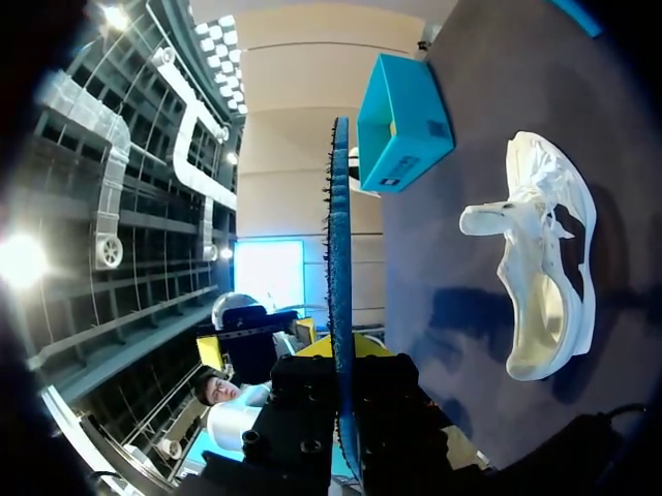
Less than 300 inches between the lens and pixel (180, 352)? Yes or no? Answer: yes
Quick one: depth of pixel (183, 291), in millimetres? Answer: Approximately 4867 millimetres.
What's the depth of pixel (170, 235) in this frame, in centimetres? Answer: Its depth is about 423.7 centimetres.
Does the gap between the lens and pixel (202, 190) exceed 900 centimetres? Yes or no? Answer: no
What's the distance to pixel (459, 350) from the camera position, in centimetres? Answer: About 39.8 centimetres from the camera.
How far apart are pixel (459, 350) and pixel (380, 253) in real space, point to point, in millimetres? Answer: Estimated: 1757 millimetres.
